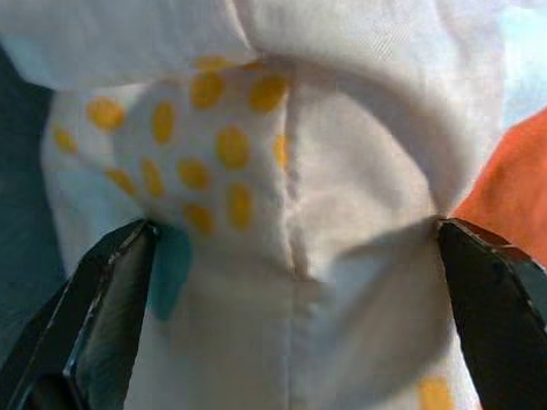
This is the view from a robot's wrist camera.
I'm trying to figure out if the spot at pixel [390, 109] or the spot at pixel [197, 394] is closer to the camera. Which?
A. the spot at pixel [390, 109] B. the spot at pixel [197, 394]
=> A. the spot at pixel [390, 109]
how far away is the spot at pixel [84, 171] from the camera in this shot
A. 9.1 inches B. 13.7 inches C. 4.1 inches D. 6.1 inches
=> C. 4.1 inches
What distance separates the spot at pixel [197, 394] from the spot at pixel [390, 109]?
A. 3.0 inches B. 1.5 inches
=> A. 3.0 inches
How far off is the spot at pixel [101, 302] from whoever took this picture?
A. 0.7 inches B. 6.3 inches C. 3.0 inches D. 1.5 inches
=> C. 3.0 inches
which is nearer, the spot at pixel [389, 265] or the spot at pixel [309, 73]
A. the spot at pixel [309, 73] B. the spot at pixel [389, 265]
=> A. the spot at pixel [309, 73]
